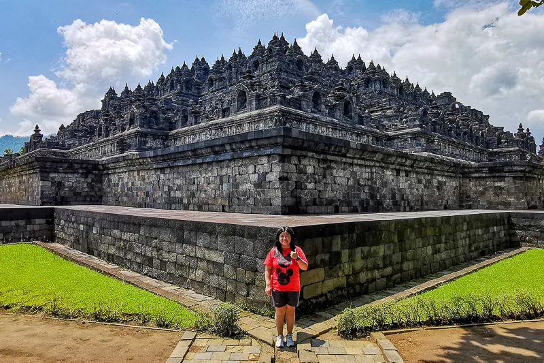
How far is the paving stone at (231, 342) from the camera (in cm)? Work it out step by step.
Edge pixels: (223, 342), (238, 343)
Actual size ≈ 17.6 cm
Apparent size = √((238 − 223)² + (343 − 342)²) = 15 px
Focal length ≈ 370 px
Distance = focal length × actual size ÷ apparent size = 370 × 17.6 ÷ 15 = 434.1 cm
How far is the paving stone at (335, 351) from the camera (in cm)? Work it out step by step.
Edge pixels: (328, 350), (345, 351)
Actual size ≈ 18.9 cm
Apparent size = √((345 − 328)² + (351 − 350)²) = 17 px
Distance = focal length × actual size ÷ apparent size = 370 × 18.9 ÷ 17 = 411.4 cm
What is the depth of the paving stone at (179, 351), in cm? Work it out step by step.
Edge pixels: (169, 356), (188, 346)
Actual size ≈ 22.3 cm
Apparent size = √((188 − 169)² + (356 − 346)²) = 21 px
Distance = focal length × actual size ÷ apparent size = 370 × 22.3 ÷ 21 = 392.9 cm
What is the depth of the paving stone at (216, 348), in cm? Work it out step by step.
Edge pixels: (207, 348), (225, 348)
Actual size ≈ 20.4 cm
Apparent size = 225 − 207 = 18 px
Distance = focal length × actual size ÷ apparent size = 370 × 20.4 ÷ 18 = 419.3 cm
